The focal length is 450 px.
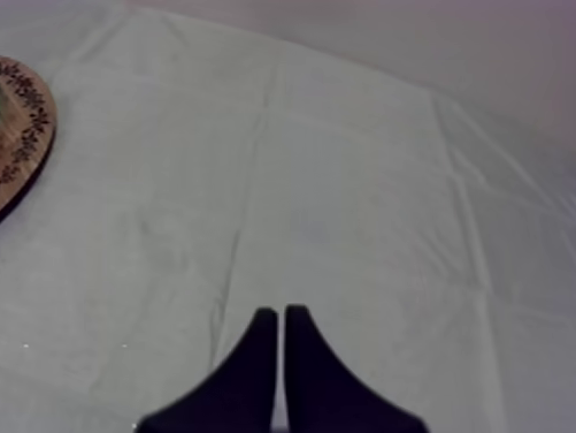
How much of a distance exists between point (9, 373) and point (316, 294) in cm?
21.9

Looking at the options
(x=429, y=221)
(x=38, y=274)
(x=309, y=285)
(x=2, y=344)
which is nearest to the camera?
(x=2, y=344)

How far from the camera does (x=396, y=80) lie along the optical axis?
604 mm

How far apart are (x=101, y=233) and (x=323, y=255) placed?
0.172m

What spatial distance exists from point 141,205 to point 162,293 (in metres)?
0.084

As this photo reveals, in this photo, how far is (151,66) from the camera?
0.482 meters

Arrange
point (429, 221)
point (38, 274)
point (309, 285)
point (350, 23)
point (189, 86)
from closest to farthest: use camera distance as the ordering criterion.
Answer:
point (38, 274)
point (309, 285)
point (429, 221)
point (189, 86)
point (350, 23)

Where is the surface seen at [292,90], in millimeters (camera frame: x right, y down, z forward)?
(5, -148, 512)

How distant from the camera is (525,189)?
19.87 inches

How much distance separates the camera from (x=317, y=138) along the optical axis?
18.07 inches

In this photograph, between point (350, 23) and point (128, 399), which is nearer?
point (128, 399)

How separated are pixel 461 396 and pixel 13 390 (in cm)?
29.7

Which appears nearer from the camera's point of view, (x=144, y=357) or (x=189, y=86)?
(x=144, y=357)

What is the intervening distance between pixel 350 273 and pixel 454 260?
0.109m

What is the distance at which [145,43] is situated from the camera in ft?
1.683

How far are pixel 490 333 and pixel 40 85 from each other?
48.1 centimetres

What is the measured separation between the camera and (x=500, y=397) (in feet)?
0.940

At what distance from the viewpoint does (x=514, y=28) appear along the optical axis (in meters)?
0.529

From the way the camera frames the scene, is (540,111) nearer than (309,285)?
No

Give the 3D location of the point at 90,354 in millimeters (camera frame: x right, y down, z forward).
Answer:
(-122, 84, 248)

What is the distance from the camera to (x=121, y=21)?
0.541 m

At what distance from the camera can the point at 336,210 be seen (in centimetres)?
39.1

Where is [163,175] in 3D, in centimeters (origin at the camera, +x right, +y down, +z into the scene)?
(-10.6, -3.5, 37.0)
